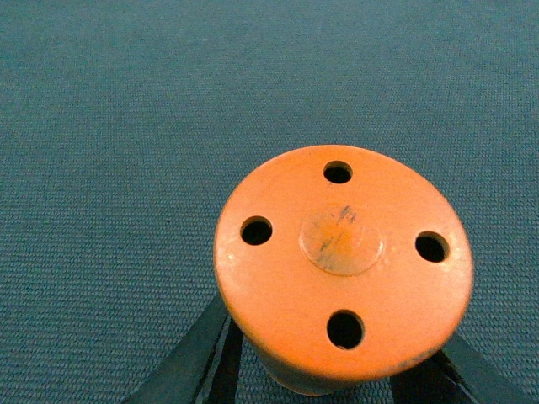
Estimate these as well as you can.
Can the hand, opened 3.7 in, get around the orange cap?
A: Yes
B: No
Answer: A
